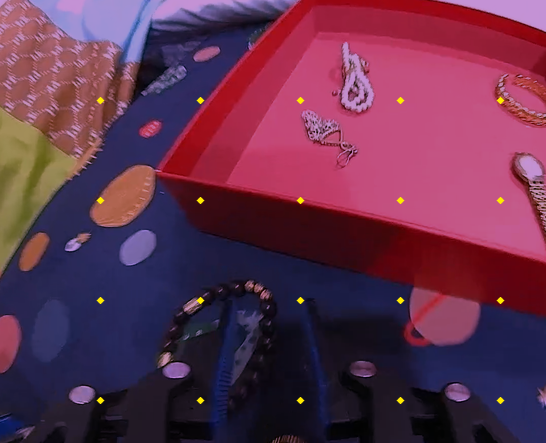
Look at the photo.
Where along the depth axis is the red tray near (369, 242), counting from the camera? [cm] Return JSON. {"value_cm": 11.0}
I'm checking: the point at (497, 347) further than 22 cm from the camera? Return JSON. {"value": false}
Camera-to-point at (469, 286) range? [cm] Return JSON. {"value_cm": 10.9}
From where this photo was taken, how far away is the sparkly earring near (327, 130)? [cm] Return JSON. {"value_cm": 18.8}
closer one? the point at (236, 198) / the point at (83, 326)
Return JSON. {"value": "point at (236, 198)"}
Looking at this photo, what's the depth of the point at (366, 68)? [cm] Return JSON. {"value_cm": 21.5}
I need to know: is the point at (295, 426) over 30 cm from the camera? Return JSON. {"value": false}
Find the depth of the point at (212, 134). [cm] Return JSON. {"value_cm": 15.8}
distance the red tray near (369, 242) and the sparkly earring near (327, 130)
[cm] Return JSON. {"value_cm": 10.1}
